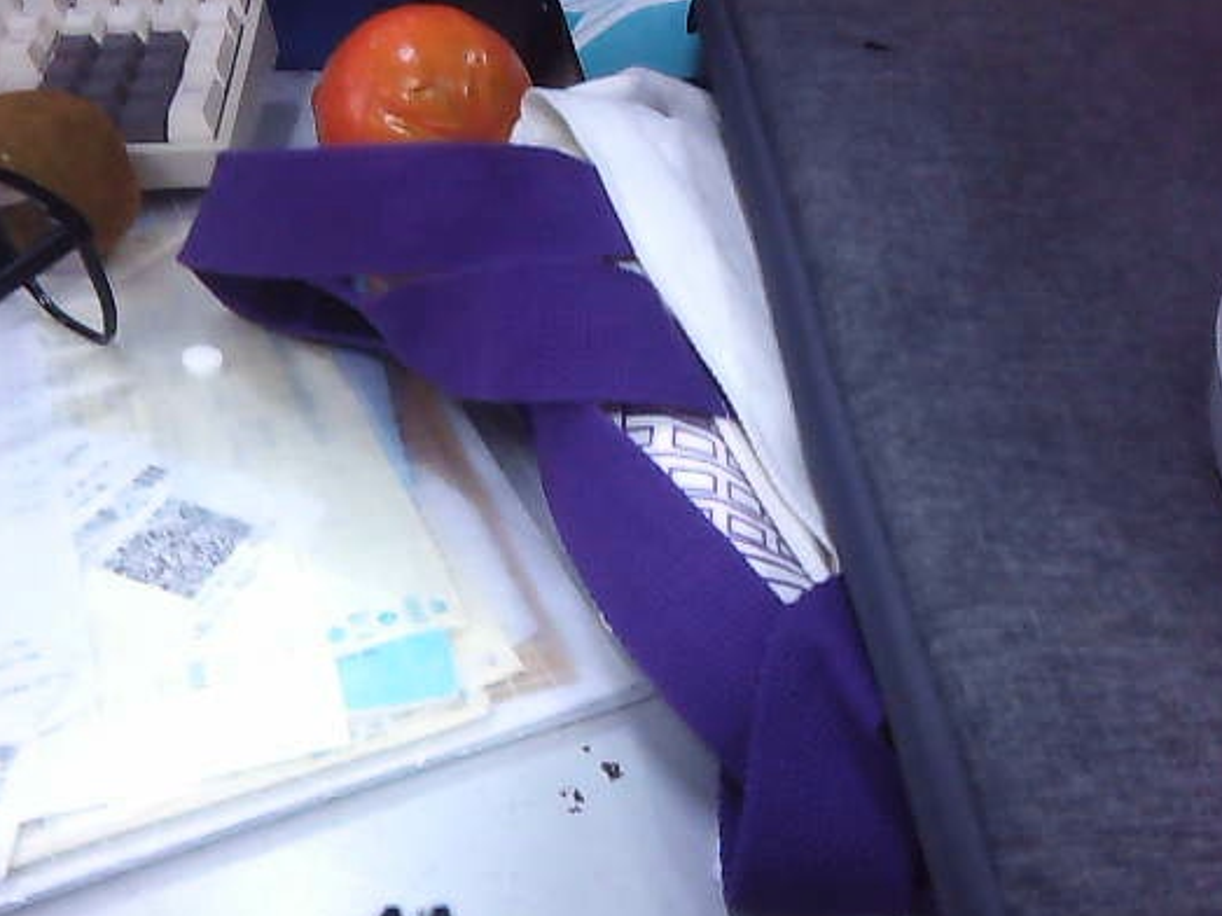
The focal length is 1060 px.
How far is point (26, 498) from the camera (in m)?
0.289
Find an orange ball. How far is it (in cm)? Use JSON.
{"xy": [424, 75], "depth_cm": 35.8}
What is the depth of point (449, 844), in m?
0.222
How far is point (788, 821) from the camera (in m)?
0.206
